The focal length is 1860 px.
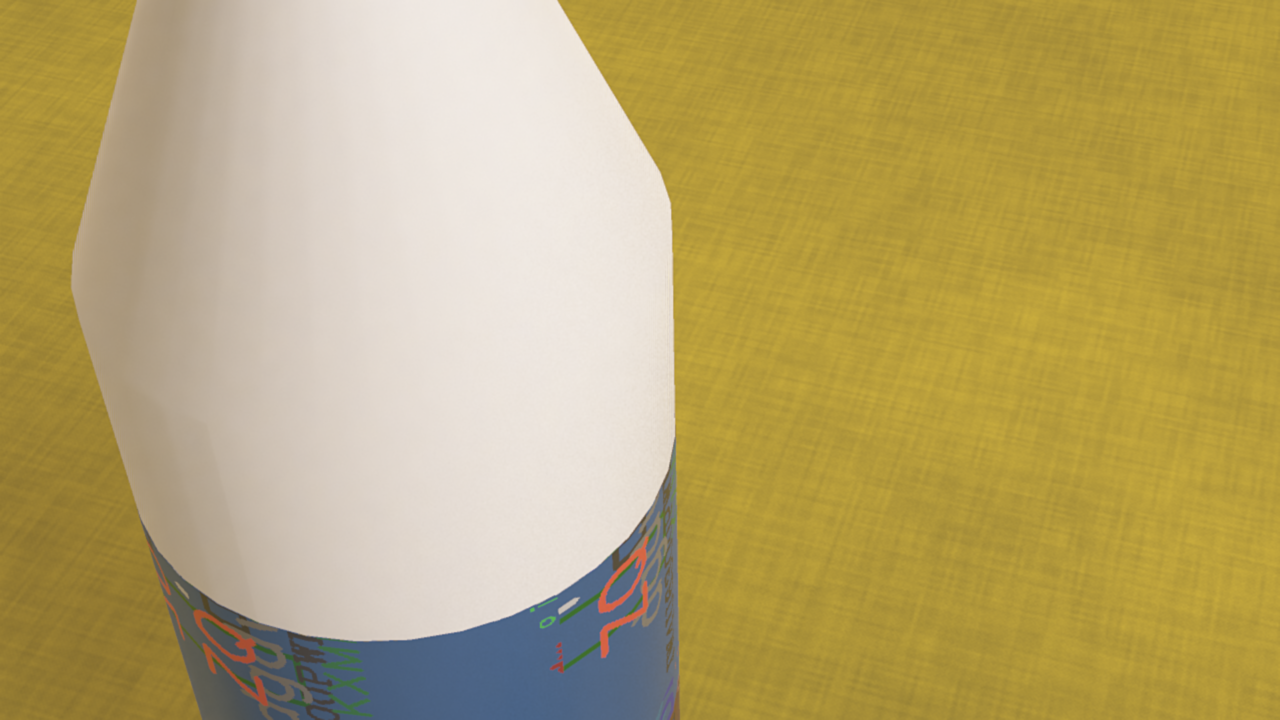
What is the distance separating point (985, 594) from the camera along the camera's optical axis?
430 mm

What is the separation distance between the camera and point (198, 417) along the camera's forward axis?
21.3 cm

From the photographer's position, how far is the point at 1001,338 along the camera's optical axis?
49.3 centimetres

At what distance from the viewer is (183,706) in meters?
0.41

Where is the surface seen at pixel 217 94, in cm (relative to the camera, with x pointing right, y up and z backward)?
(-4.5, 2.8, -19.9)

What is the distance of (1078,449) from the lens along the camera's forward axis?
0.46 m

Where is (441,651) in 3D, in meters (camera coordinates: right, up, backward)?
(-0.025, -0.037, -0.237)

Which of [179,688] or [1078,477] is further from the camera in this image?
[1078,477]

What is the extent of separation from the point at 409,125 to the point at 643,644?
0.10 meters

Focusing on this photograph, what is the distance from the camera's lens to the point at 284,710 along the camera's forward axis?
0.819 feet

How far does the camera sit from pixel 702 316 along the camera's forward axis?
502 millimetres

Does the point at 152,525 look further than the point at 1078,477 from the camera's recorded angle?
No

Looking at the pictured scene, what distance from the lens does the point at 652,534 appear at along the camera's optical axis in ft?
0.83

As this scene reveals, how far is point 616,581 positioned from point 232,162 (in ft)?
0.27

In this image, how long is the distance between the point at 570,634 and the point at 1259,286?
1.045 ft

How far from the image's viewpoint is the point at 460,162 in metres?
0.20

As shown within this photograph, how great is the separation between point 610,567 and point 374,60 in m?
0.08

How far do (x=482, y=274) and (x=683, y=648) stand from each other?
0.23 m

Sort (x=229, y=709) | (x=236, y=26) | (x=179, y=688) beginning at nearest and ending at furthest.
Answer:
(x=236, y=26)
(x=229, y=709)
(x=179, y=688)

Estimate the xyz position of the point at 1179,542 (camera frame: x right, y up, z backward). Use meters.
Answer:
(0.127, -0.043, -0.440)

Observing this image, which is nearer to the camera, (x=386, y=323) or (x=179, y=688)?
(x=386, y=323)

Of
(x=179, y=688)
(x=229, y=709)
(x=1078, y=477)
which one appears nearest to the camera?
(x=229, y=709)

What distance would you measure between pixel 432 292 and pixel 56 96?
41.7cm
